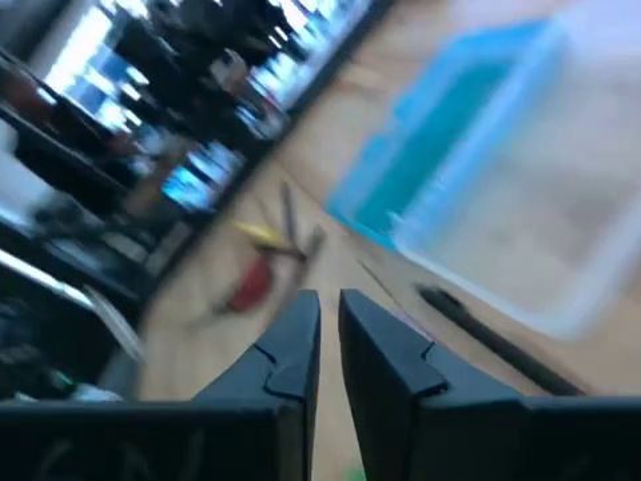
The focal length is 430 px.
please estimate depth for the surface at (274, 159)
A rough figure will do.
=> about 70 cm
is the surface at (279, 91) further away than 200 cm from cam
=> no
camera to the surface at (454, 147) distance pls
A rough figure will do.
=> about 37 cm
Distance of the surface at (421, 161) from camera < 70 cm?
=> yes
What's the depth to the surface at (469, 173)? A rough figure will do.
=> about 33 cm
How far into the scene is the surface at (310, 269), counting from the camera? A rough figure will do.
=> about 44 cm
